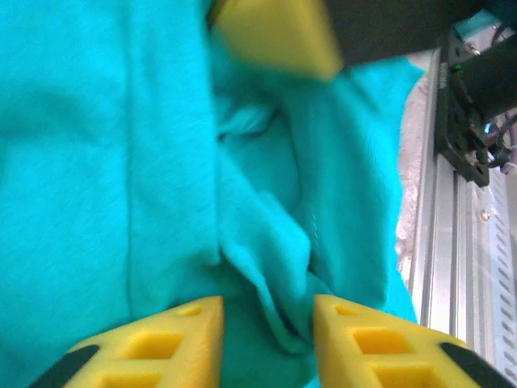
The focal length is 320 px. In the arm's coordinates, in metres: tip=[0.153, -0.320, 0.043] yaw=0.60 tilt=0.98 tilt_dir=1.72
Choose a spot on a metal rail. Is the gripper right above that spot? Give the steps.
Metal rail: pixel (452, 267)
Where the gripper would land: (266, 313)
Offset right in the image ≈ 0.177 m
Offset up in the image ≈ 0.035 m
Image right, in the arm's axes = (cos(yaw), sin(yaw)) = (cos(0.60), sin(0.60)) = (0.825, 0.565)
Image up, in the arm's axes = (-sin(yaw), cos(yaw)) = (-0.565, 0.825)
Move = offset right × image right + offset up × image up = 0.177 × (0.825, 0.565) + 0.035 × (-0.565, 0.825) = (0.126, 0.129) m
New position = tip + move = (0.153, -0.320) + (0.126, 0.129) = (0.279, -0.191) m
Length of the move = √(0.126² + 0.129²) = 0.180 m
Lined up (within 0.02 m)? 0.180 ≥ 0.02, so no
